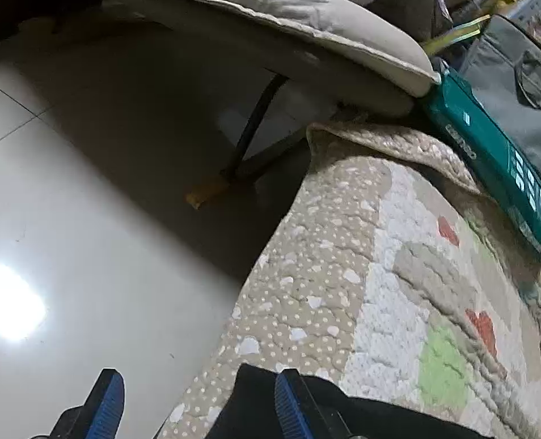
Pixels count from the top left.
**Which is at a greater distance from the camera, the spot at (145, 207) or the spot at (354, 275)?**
spot at (145, 207)

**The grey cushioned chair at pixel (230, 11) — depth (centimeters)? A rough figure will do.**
34

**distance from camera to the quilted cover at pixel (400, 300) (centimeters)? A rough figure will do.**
28

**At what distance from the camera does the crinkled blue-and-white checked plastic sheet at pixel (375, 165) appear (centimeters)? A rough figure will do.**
No crinkled blue-and-white checked plastic sheet in view

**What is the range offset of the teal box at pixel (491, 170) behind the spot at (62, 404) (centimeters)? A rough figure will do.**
6

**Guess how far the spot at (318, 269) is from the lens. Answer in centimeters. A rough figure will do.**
28

